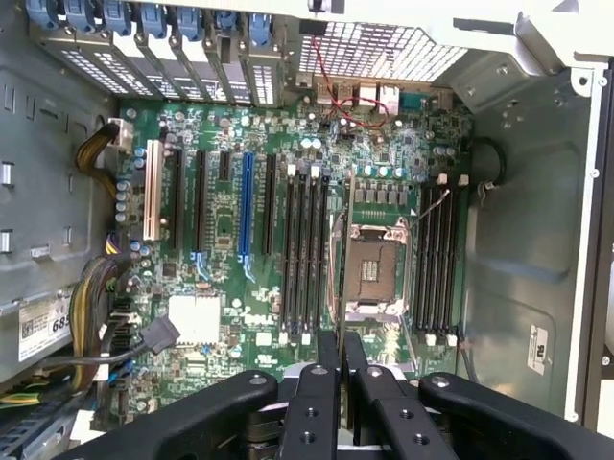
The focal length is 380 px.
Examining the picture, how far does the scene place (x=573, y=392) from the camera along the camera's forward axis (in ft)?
0.719

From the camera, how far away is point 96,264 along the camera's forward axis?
259 mm

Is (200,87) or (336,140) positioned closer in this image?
(200,87)

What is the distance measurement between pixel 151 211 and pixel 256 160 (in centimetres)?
10.1

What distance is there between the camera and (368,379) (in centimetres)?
10.5

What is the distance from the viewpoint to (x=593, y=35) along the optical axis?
0.679 ft

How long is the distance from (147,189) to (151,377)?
16.9cm

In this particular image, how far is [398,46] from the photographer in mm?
247

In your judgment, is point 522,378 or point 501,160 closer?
point 522,378

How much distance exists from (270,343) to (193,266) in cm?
9.9

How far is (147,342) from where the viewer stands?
0.271m

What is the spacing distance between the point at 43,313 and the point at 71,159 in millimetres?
111

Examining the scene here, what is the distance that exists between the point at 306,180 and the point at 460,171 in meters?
0.146

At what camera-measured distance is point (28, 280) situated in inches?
9.22

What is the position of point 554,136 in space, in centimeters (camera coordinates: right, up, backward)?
(16.1, 6.4, -24.3)

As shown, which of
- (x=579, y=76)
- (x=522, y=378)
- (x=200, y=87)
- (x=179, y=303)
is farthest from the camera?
(x=179, y=303)

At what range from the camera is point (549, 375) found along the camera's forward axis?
0.241 metres

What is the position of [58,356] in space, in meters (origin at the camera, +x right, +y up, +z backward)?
(-0.185, -0.091, -0.279)

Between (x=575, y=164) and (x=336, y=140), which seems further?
(x=336, y=140)

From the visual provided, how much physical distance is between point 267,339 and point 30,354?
0.585 ft

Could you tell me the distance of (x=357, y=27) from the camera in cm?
22.3

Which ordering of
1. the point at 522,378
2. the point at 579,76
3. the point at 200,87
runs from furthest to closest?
1. the point at 200,87
2. the point at 522,378
3. the point at 579,76

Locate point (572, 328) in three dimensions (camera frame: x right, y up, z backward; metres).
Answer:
(0.158, -0.056, -0.221)
